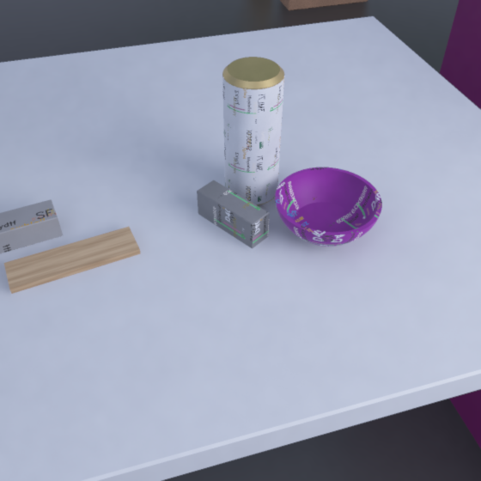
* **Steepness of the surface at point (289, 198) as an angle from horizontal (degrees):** 58
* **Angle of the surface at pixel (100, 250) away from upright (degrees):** 90
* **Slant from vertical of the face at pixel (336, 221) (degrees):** 90
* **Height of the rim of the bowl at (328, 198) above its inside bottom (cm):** 3
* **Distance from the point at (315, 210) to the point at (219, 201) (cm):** 10
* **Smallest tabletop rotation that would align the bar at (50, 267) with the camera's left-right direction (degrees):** 25
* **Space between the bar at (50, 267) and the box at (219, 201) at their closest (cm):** 7
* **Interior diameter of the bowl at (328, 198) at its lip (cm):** 9
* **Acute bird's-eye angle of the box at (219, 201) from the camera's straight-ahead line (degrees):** 47
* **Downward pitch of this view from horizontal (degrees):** 44
